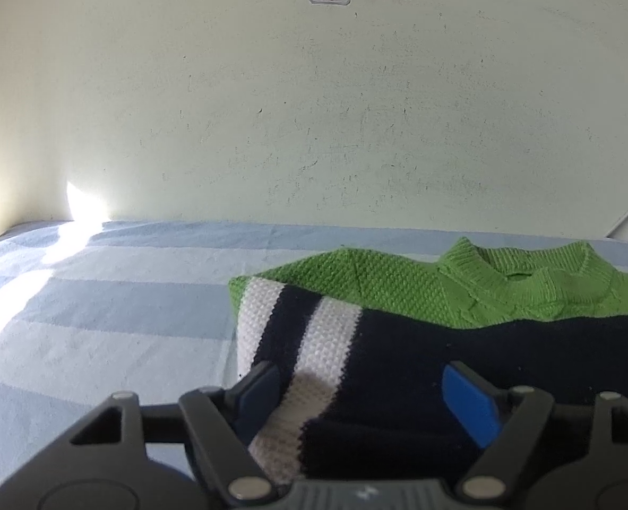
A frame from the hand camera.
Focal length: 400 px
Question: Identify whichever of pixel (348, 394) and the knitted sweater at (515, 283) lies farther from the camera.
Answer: knitted sweater at (515, 283)

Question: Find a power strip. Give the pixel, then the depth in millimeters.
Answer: can't see any power strip

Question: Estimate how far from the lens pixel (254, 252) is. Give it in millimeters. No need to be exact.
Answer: 329

